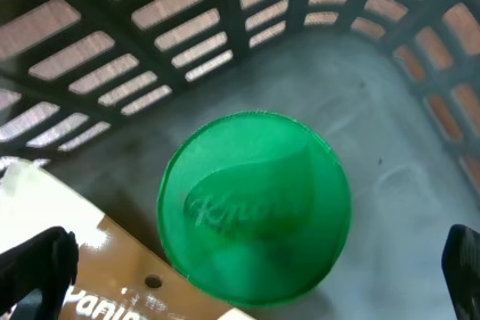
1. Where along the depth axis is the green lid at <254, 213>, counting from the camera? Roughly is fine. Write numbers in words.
Five inches.
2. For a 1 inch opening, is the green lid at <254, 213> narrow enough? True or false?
False.
